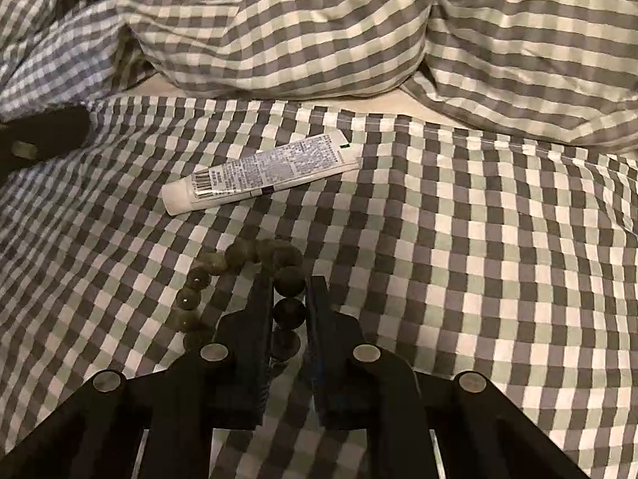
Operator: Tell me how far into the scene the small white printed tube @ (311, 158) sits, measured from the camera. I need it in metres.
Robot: 0.206
